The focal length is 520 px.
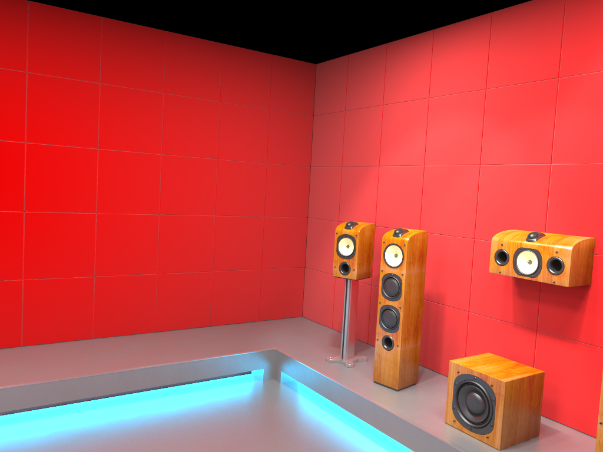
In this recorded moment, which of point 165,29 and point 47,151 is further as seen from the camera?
point 165,29

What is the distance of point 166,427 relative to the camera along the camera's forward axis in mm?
3245

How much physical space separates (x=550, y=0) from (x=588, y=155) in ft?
3.17

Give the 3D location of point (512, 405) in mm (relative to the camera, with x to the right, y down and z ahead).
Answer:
(1079, 922, 2676)

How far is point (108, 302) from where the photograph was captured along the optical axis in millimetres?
4180

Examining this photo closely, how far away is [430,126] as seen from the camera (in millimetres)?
3864

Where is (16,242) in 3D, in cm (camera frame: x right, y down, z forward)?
(-207, 12, 378)

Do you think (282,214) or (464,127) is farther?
(282,214)

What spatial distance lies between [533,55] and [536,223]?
3.36 feet

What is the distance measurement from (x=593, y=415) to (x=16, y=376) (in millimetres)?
3420

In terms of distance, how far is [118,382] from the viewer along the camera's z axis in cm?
348

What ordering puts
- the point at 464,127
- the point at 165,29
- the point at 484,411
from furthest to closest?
the point at 165,29, the point at 464,127, the point at 484,411

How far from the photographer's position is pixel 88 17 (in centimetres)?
392

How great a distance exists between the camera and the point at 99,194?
4075mm

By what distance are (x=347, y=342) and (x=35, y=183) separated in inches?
101

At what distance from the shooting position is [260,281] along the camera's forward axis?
495cm

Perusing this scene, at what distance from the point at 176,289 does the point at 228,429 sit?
61.1 inches

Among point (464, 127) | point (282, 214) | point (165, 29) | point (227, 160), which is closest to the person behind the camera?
point (464, 127)

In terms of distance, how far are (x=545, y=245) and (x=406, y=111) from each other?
1.65m

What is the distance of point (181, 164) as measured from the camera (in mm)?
4416

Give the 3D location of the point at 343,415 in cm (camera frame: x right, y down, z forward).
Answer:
(28, 129, 356)

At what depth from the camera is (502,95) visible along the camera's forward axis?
11.0ft

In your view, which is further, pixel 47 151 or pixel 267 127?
pixel 267 127
